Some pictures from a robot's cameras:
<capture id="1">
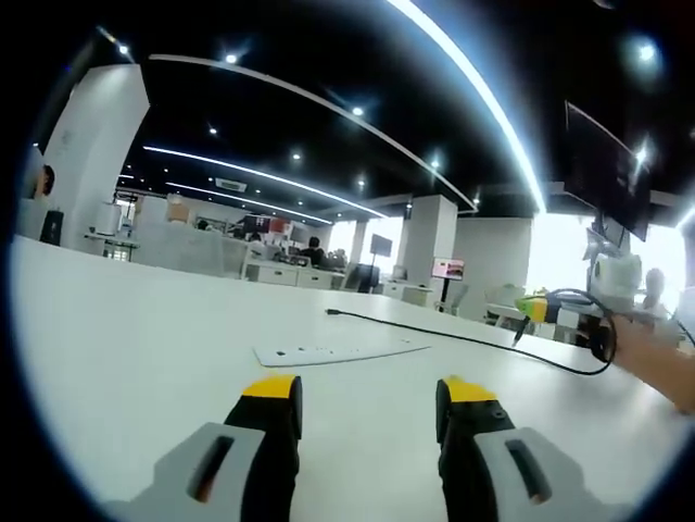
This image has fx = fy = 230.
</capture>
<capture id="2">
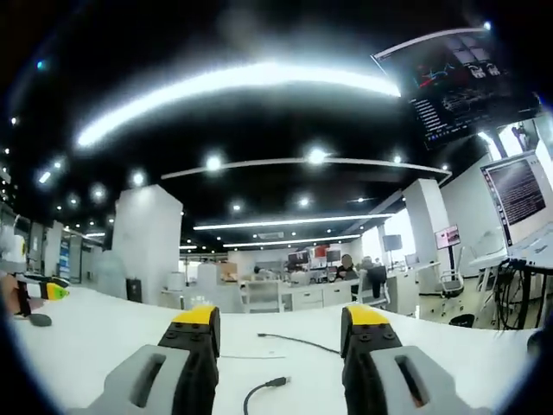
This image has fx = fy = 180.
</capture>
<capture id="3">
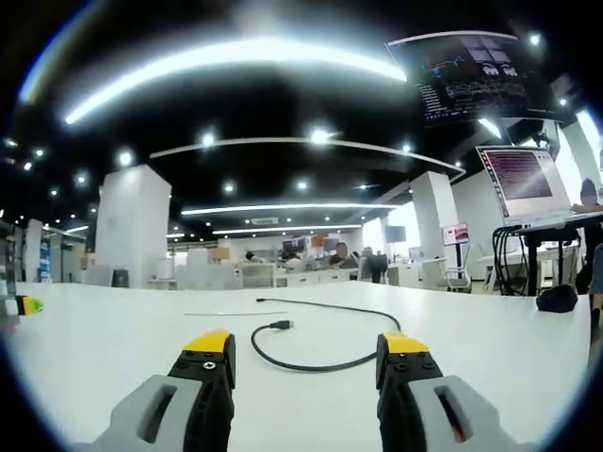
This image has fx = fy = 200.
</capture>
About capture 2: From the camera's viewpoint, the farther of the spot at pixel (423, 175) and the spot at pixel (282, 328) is the spot at pixel (423, 175).
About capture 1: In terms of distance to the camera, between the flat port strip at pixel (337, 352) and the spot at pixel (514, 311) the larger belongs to the spot at pixel (514, 311).
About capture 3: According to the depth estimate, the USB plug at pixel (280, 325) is 35 cm from the camera.
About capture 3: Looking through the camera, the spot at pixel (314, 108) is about 228 cm away.
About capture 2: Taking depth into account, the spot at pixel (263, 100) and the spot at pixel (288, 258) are 437 cm apart.
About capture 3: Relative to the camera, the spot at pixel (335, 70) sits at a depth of 162 cm.
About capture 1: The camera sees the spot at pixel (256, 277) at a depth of 201 cm.
